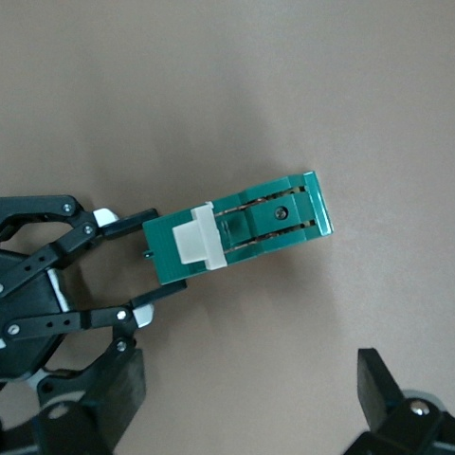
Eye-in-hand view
How deep is the switch at <245, 227> relative to the fingertips, in the gripper's pointing direction?
=> Approx. 7.7 cm.
What left/right and up/down correction puts the switch at <245, 227> dead ahead of the jaws?
=> 0.7 cm to the left, 5.2 cm up.
